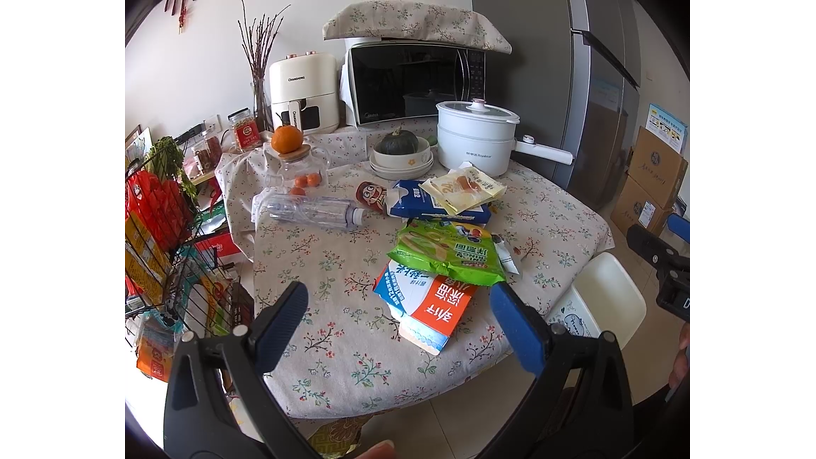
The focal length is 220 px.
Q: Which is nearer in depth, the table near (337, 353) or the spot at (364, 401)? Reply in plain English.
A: Comparing the table near (337, 353) with the spot at (364, 401), the nearer to the camera is the spot at (364, 401).
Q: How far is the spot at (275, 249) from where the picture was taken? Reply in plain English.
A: Measured from the camera, the spot at (275, 249) is 0.383 m away.
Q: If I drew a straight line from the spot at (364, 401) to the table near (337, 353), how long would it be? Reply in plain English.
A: The real-world distance between the spot at (364, 401) and the table near (337, 353) is approximately 0.073 m.
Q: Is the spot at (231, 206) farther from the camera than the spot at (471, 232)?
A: Yes
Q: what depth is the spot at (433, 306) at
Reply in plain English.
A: The z-distance from the camera to the spot at (433, 306) is 0.247 m.
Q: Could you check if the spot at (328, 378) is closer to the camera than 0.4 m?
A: Yes
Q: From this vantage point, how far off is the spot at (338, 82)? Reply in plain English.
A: Seen from the camera, the spot at (338, 82) lies at a depth of 0.613 m.
